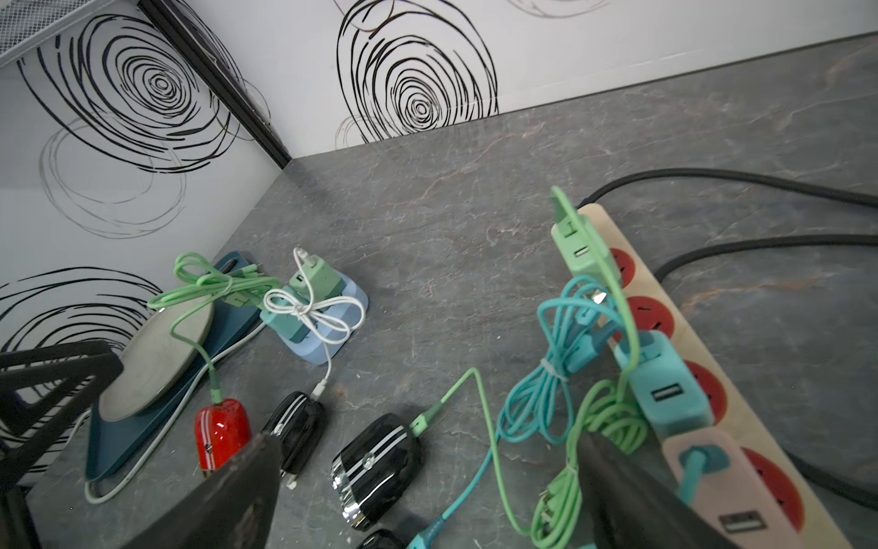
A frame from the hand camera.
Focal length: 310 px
Sweeping your eyes left to right across the picture, which one do you see second, the red shaver @ 221,420 or the black shaver @ 376,465?
The black shaver.
If a robot mixed up left and right and fetched what it thought was the left one of the black shaver @ 376,465 and the beige power strip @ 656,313 in this image, which would it bring, the beige power strip or the black shaver @ 376,465?
The beige power strip.
If a robot asked for the item further right, in the camera's view, chose wrongly, which did it take, the beige power strip or the red shaver @ 221,420?
The red shaver.
Sorting objects by depth in ascending order, with depth measured from the camera, which comes last, the red shaver @ 221,420 or the beige power strip?
The red shaver.
If the only one of the beige power strip and the red shaver @ 221,420 left unmoved is the one nearest the lens, is the red shaver @ 221,420 left unmoved?
No.
Picture a shutter sliding up over the image from the bottom. Which gets covered first: the beige power strip or the black shaver @ 376,465?
The black shaver.
